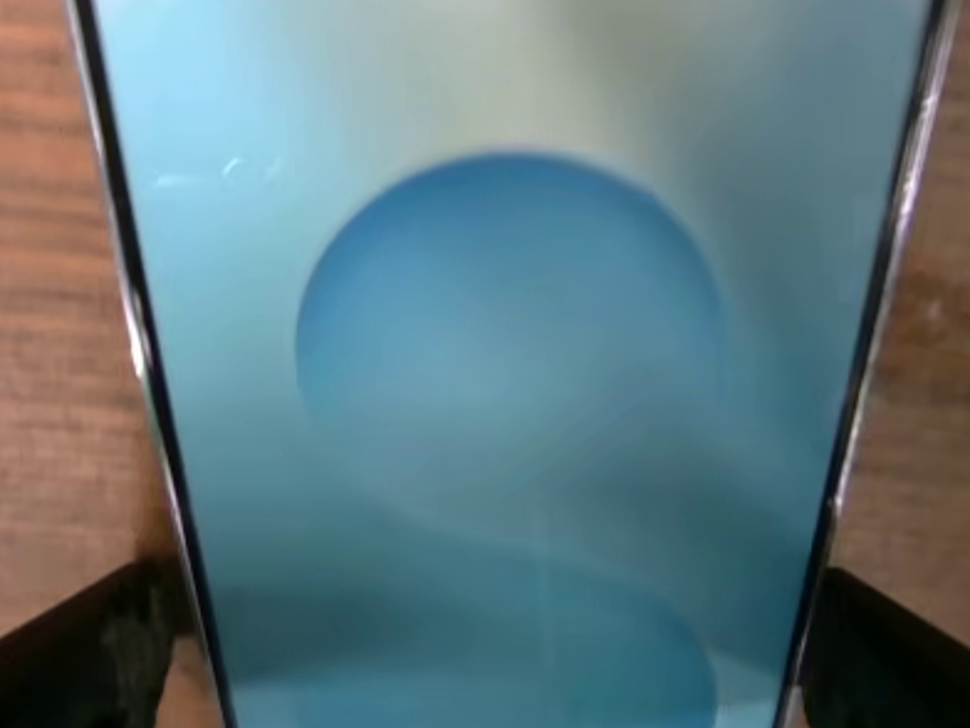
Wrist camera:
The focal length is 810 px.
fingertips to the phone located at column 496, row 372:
right: 0.1 centimetres; up: 3.1 centimetres; forward: 0.1 centimetres
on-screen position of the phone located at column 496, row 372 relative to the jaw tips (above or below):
above
